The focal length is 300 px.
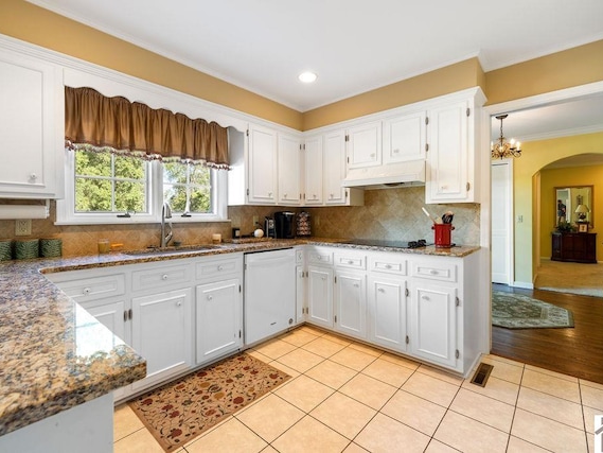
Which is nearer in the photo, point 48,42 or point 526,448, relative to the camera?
point 526,448

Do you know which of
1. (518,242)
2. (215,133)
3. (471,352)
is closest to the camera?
(471,352)

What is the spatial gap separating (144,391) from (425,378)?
6.92 feet

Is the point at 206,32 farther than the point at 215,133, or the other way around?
the point at 215,133

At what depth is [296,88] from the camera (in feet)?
10.9

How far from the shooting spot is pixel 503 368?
2520 mm

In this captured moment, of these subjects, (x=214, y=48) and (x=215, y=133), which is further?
(x=215, y=133)

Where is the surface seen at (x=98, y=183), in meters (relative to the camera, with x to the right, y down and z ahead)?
(-1.68, -0.36, 2.50)

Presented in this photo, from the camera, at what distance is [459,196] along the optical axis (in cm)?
268

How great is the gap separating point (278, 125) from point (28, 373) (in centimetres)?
334

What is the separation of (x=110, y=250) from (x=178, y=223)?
2.14 feet

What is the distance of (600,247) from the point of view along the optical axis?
7.62m

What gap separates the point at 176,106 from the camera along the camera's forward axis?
265 centimetres

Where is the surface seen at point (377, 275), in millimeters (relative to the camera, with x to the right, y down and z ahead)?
(706, 451, 2791)

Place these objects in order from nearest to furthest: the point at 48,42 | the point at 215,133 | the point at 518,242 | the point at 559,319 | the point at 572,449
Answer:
1. the point at 572,449
2. the point at 48,42
3. the point at 215,133
4. the point at 559,319
5. the point at 518,242

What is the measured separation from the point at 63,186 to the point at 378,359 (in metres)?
2.80

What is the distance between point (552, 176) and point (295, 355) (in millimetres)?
9105

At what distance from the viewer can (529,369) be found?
2.48 m

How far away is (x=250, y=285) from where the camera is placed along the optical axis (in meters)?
2.81

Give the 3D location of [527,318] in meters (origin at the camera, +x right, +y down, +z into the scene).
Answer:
(2.73, 1.11, 3.64)

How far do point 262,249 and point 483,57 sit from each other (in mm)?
2611

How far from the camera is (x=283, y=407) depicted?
2.02m

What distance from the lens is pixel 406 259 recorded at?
2597mm
